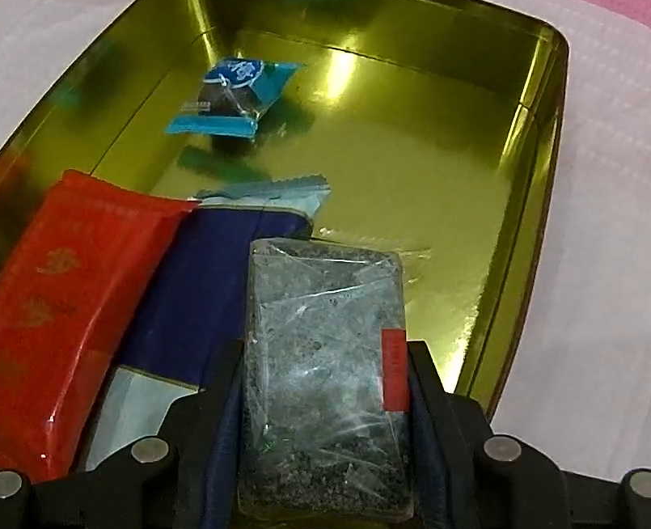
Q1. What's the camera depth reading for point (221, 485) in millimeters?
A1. Its depth is about 81 millimeters.

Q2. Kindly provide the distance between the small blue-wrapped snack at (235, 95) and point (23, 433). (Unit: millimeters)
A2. Approximately 142 millimeters.

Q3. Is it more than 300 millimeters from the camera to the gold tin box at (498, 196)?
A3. nope

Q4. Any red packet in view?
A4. yep

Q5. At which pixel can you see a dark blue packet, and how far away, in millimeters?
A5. (183, 310), 145 millimeters

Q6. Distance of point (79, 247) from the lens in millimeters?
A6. 147 millimeters, roughly.

